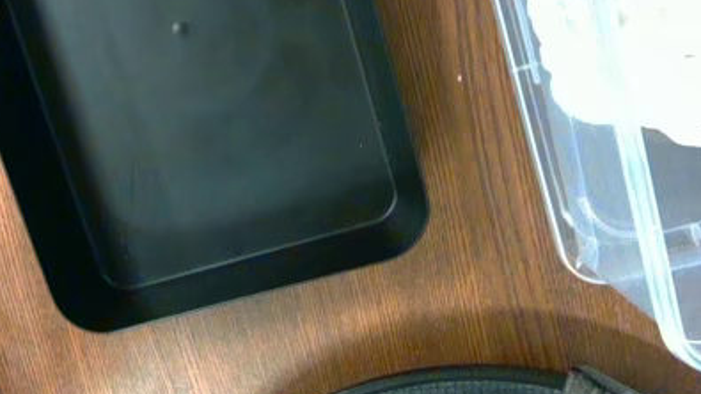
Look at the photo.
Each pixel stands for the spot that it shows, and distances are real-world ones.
spatial distance the point at (x=511, y=318) to the point at (x=64, y=141)	10.2 inches
measured depth of the point at (x=403, y=77)	11.8 inches
the point at (x=396, y=341) depth (from camera)	12.7 inches
the point at (x=403, y=77) to the point at (x=396, y=341) straight line	5.6 inches
measured distance the point at (x=228, y=204) to the point at (x=394, y=196)	3.5 inches
